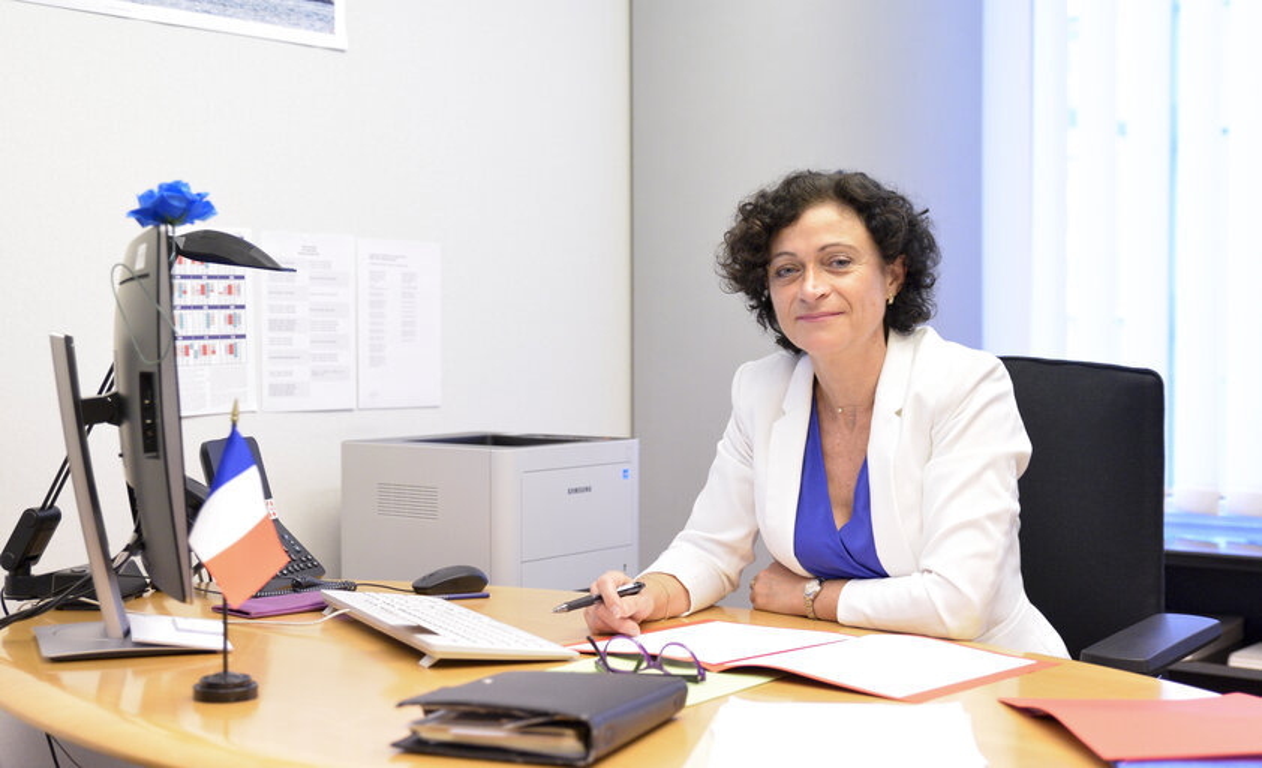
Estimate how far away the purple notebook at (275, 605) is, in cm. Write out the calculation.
Edge pixels: (213, 611), (323, 600)
Real size ~ 15.7 cm
Size in pixels = sqrt((323 - 213)**2 + (611 - 600)**2) = 111 px
Focal length ~ 1150 px
Depth = focal length * real size / size in pixels = 1150 * 15.7 / 111 = 162.7 cm
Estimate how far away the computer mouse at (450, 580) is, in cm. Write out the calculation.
Edge pixels: (411, 583), (488, 579)
Real size ~ 11.8 cm
Size in pixels = sqrt((488 - 411)**2 + (583 - 579)**2) = 77 px
Depth = focal length * real size / size in pixels = 1150 * 11.8 / 77 = 176.2 cm
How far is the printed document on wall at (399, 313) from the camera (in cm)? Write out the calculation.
Edge pixels: (398, 239), (397, 409)
Real size ~ 39.0 cm
Size in pixels = sqrt((398 - 397)**2 + (409 - 239)**2) = 170 px
Depth = focal length * real size / size in pixels = 1150 * 39.0 / 170 = 263.8 cm
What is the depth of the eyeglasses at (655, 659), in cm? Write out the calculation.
Edge pixels: (592, 652), (702, 665)
Real size ~ 12.2 cm
Size in pixels = sqrt((702 - 592)**2 + (665 - 652)**2) = 111 px
Depth = focal length * real size / size in pixels = 1150 * 12.2 / 111 = 126.4 cm
